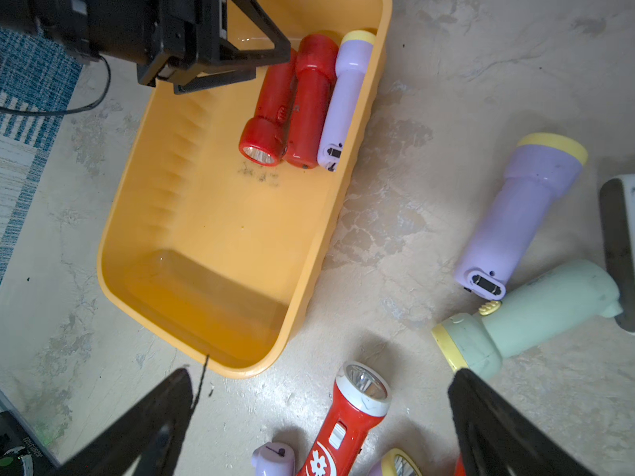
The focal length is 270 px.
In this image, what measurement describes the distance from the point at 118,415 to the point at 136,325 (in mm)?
108

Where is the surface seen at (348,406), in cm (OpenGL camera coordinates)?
(2.6, -12.7, -21.7)

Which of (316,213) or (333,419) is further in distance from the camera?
(316,213)

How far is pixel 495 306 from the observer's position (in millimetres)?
202

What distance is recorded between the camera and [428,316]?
0.24m

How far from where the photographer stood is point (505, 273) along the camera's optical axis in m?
0.20

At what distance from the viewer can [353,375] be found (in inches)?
9.20

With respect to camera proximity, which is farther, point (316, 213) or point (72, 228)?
point (72, 228)

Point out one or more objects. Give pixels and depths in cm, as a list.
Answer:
- pale green flashlight [543,313]: 18.6 cm
- box [210,230]: 34.3 cm

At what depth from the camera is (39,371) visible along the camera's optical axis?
0.42 meters

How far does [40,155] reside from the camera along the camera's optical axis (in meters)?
0.55

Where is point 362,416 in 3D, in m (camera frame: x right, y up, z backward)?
(0.036, -0.132, -0.212)

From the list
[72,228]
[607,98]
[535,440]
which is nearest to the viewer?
[535,440]

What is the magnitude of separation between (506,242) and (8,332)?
2.421ft

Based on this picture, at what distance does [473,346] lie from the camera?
0.19 m

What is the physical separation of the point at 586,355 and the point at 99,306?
562 mm

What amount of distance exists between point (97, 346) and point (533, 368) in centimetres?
51.9

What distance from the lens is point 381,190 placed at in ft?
0.89
